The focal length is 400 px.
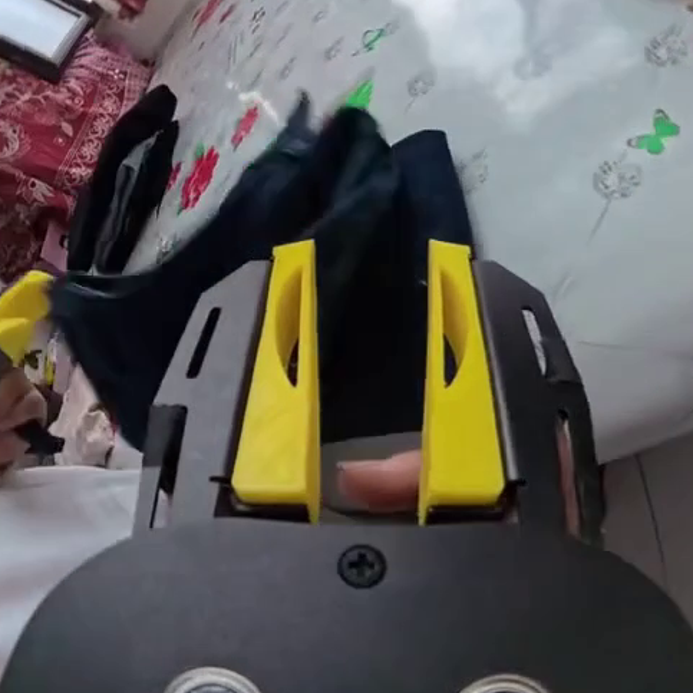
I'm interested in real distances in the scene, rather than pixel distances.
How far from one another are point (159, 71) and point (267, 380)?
197.2 cm

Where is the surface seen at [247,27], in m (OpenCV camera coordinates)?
(-0.257, -0.778, 0.773)

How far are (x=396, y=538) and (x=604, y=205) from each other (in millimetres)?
260

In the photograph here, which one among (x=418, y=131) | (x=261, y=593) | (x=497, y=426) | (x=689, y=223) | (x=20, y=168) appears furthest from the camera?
(x=20, y=168)

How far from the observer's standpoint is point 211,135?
0.73 meters

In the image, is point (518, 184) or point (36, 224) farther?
point (36, 224)

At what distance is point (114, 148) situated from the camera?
0.78m

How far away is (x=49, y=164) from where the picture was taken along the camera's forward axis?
114.2 cm

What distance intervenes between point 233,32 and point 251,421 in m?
1.19

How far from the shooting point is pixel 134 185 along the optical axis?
823 mm

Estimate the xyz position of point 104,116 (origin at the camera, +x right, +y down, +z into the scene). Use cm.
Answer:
(-105.1, -91.6, 132.9)

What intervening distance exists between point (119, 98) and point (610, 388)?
6.507ft

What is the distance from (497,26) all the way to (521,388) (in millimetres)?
395

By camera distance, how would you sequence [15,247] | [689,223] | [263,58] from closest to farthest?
[689,223]
[263,58]
[15,247]

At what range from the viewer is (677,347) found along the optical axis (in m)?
0.19

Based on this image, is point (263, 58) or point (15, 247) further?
point (15, 247)

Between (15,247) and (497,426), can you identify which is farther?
(15,247)

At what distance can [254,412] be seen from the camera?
0.08 meters

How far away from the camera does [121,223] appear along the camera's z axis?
2.914 ft

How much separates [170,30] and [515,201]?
6.758 feet

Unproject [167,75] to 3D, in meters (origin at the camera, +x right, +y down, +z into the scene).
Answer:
(-0.739, -1.046, 1.264)

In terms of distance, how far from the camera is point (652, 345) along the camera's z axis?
0.20 m

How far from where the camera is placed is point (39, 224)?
1210 millimetres
